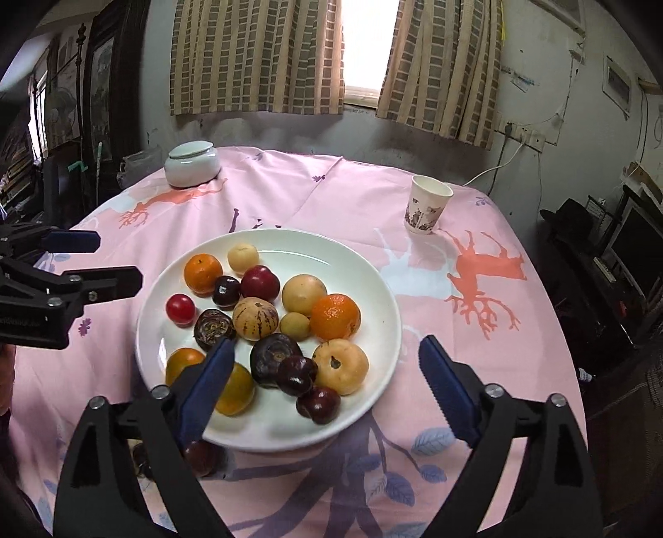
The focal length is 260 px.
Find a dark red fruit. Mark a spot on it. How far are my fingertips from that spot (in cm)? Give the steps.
Where the fingertips would meet: pixel (330, 340), depth ~ 12.9 cm
Dark red fruit: pixel (261, 282), depth ~ 24.0 cm
Forward = object depth - fingertip depth = 24.0 - 12.9 = 11.1 cm
Right of the fingertips ~ -6.6 cm
Down from the fingertips ~ -2.4 cm
Total distance = sqrt(forward**2 + right**2 + down**2) = sqrt(11.1**2 + (-6.6)**2 + (-2.4)**2) = 13.1 cm
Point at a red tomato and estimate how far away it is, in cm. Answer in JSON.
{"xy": [180, 309], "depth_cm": 21.4}
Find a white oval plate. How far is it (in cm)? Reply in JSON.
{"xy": [270, 426], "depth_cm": 16.7}
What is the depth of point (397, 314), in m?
0.230
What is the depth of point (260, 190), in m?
0.477
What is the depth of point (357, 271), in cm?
28.5
